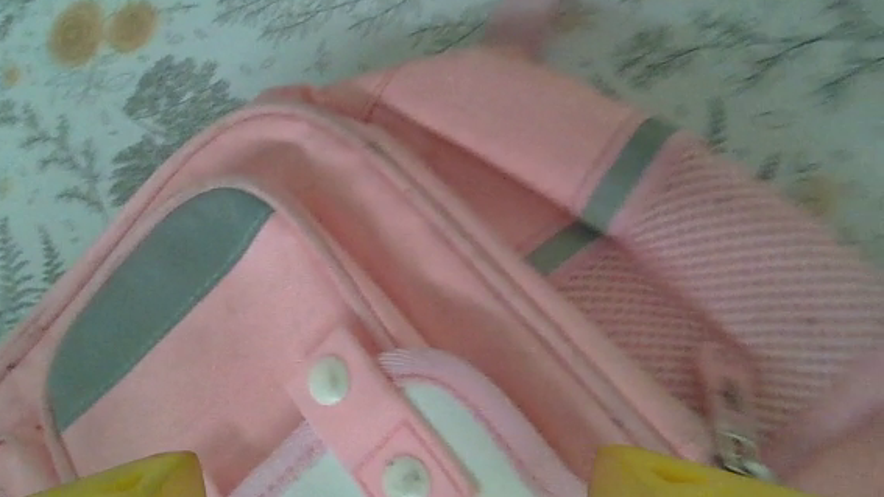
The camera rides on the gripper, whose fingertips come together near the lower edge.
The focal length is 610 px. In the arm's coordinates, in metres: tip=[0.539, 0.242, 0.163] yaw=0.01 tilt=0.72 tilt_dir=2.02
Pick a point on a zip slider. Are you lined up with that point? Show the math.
Zip slider: pixel (725, 376)
Going straight down, the gripper lands at: (527, 413)
Offset right in the image ≈ 0.061 m
Offset up in the image ≈ 0.013 m
Image right, in the arm's axes = (cos(yaw), sin(yaw)) = (cos(0.01), sin(0.01)) = (1.000, 0.010)
Image up, in the arm's axes = (-sin(yaw), cos(yaw)) = (-0.010, 1.000)
Move = offset right × image right + offset up × image up = 0.061 × (1.000, 0.010) + 0.013 × (-0.010, 1.000) = (0.061, 0.014) m
Target = tip + move = (0.539, 0.242) + (0.061, 0.014) = (0.600, 0.256) m
Length of the move = √(0.061² + 0.014²) = 0.063 m
Lined up (within 0.02 m)? 0.063 ≥ 0.02, so no
